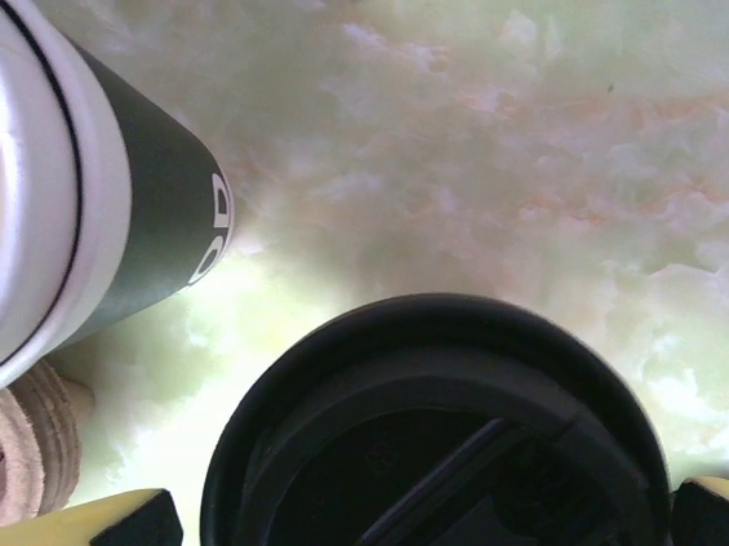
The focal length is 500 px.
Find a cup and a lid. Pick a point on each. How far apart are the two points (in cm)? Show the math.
Cup: pixel (119, 209), depth ≈ 9.7 cm
Lid: pixel (440, 458), depth ≈ 8.3 cm
Difference in the image plane ≈ 7.6 cm
Depth difference = 9.7 − 8.3 = 1.4 cm
Straight-line distance = √(difference in the image plane² + depth difference²) = √(7.6² + 1.4²) = 7.7 cm
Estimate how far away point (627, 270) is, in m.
0.198
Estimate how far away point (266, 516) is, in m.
0.083
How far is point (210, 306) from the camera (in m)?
0.199
